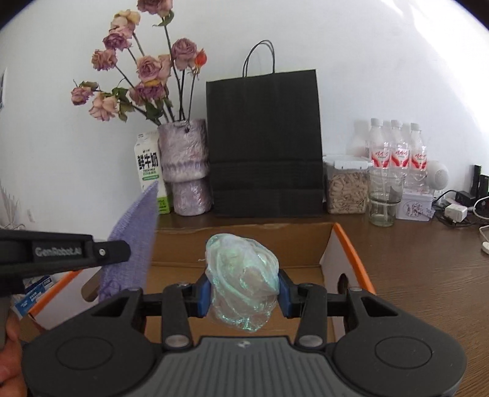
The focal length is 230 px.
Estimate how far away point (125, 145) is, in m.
0.66
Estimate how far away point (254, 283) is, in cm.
11.8
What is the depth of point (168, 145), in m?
0.51
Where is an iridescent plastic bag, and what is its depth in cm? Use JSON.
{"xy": [241, 272], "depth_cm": 12.0}
